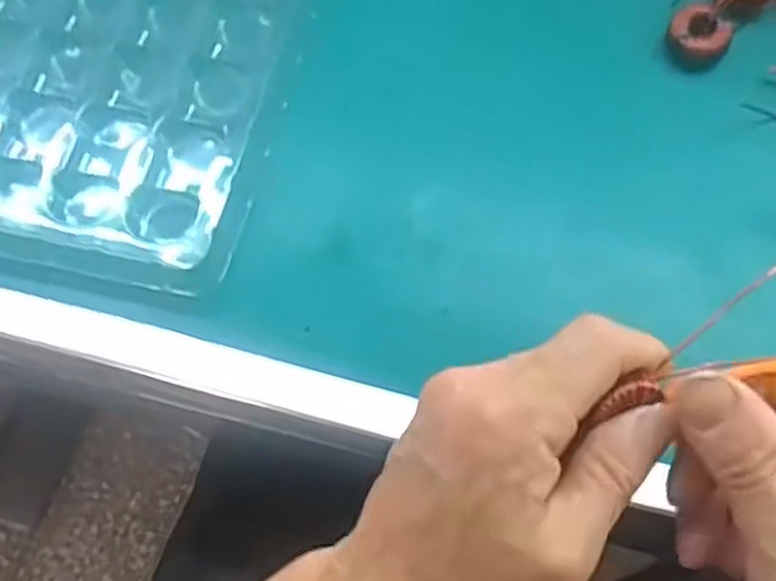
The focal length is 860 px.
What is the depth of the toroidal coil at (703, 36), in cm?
38.2
